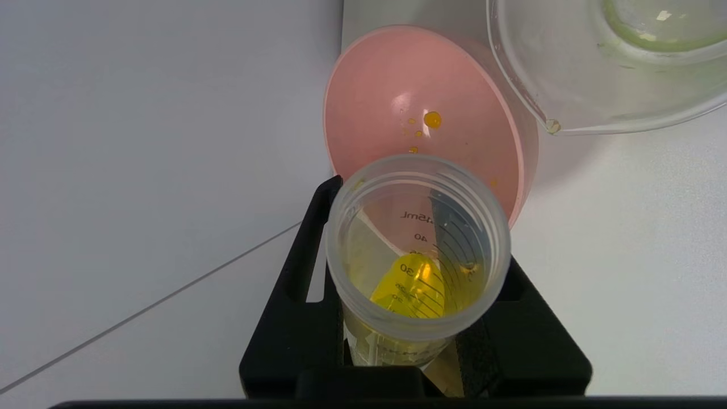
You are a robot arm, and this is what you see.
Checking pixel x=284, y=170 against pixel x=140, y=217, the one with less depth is pixel x=140, y=217.
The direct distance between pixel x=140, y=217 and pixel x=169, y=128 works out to 0.073 m.
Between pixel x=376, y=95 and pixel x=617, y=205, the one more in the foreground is pixel x=617, y=205.
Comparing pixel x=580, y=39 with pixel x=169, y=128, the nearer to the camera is pixel x=580, y=39.
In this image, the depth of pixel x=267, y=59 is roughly 0.279 m.
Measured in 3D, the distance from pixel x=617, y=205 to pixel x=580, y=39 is 0.104 m.
